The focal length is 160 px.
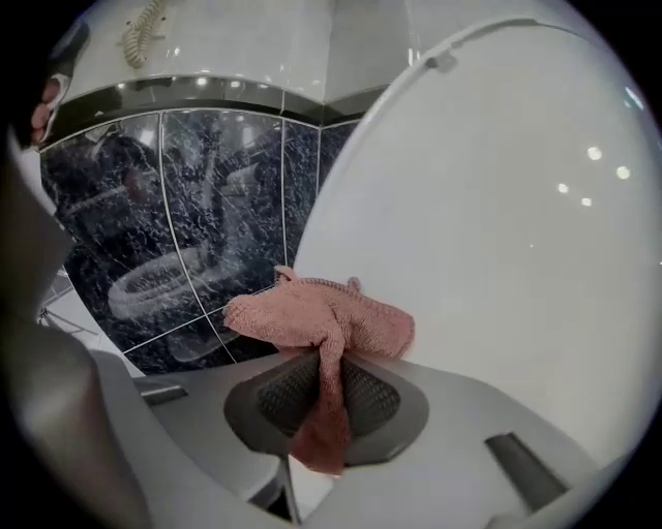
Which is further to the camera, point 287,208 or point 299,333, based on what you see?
point 287,208

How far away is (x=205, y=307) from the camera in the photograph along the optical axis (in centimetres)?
28.3

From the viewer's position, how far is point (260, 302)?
0.346 ft

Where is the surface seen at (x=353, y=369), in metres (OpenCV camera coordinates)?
(0.012, 0.061, 0.084)

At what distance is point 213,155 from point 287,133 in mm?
159

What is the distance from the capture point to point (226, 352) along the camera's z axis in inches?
14.03

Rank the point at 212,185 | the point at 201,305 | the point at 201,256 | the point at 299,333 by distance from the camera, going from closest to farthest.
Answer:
the point at 299,333 → the point at 212,185 → the point at 201,256 → the point at 201,305

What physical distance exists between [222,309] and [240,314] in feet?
0.981

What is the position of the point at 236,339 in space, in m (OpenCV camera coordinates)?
(-0.269, 0.199, 0.372)

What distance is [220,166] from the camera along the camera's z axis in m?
0.211

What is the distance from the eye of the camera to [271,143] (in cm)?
25.3

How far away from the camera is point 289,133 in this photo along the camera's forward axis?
0.268 metres

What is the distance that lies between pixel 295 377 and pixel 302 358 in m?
0.013

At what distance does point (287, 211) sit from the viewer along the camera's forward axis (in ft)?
1.151

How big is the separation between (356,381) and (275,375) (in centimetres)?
4.8

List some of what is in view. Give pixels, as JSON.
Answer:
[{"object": "toilet lid", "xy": [498, 227]}]

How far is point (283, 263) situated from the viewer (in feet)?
1.336

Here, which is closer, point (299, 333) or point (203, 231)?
point (299, 333)
